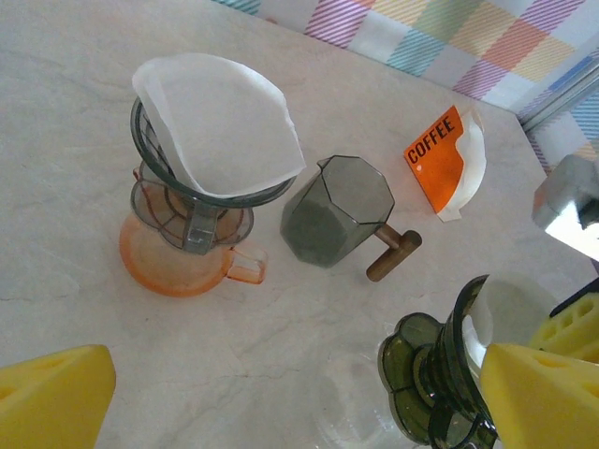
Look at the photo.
<question>Tell me the sideways offset of the grey faceted pot located at (337, 210) relative to the end effector. Round it.</question>
<answer>4 centimetres to the right, roughly.</answer>
<question>Tell me the distance from the viewpoint to the orange cup located at (178, 267). Round it.</question>
<answer>Roughly 34 centimetres.</answer>
<question>Is the orange cup located at (178, 267) to the gripper's left or to its right?</question>
<answer>Should be left.</answer>
<question>Check: the dripper located at (435, 379) lies to the left of the end effector? Write 1 for yes and 0 for no.</question>
<answer>0</answer>
<question>remaining gripper advance to the dripper located at (435, 379)? Round it.</question>
<answer>Roughly 9 centimetres.</answer>
